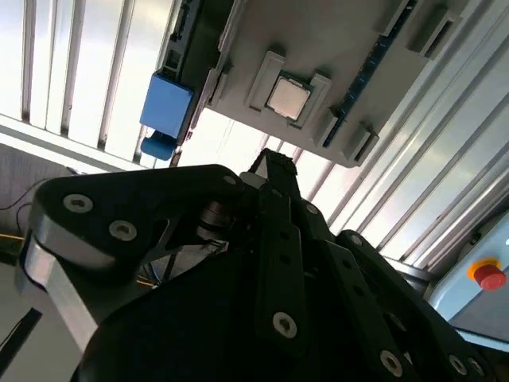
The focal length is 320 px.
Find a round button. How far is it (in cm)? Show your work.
Position in the image: (488, 276)
Edges: (482, 266), (498, 288)
Apparent span = √((498 − 482)² + (288 − 266)²) = 27 px
Actual span ≈ 3.0 cm
Depth = focal length × actual span / apparent span = 320 × 3.0 / 27 = 35.6 cm
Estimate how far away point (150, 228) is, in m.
0.078
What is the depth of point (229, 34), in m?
0.167
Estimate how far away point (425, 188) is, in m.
0.362
